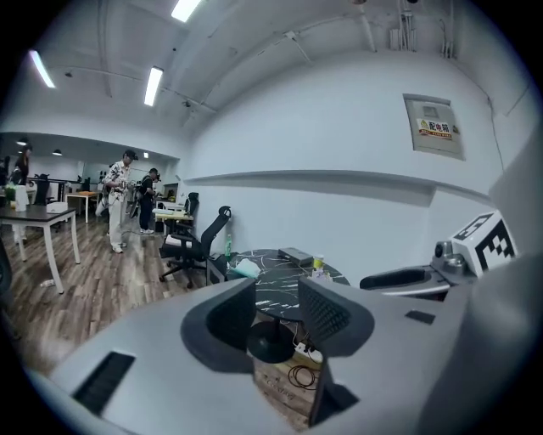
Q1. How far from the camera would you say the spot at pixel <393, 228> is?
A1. 0.73 metres

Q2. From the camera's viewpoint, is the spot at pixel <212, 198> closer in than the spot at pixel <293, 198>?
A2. nope

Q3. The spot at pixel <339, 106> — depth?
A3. 0.83 metres

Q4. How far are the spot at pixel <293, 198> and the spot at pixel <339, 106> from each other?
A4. 0.96 metres

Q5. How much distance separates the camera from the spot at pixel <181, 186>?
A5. 3.40 metres

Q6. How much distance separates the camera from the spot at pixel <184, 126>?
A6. 2.77 metres

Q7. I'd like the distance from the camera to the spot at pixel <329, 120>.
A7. 0.89 metres

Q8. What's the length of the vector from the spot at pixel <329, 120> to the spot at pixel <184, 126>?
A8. 3.96 metres

